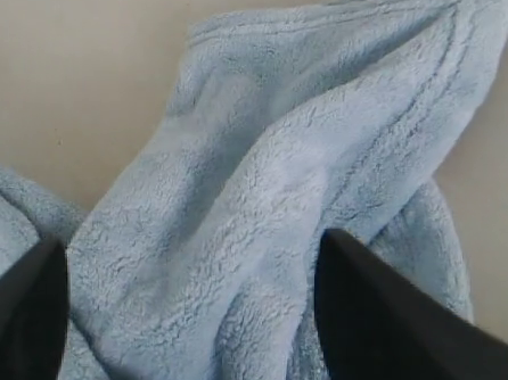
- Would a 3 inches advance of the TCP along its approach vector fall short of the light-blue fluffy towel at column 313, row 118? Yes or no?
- Yes
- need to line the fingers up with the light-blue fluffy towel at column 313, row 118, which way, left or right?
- Right
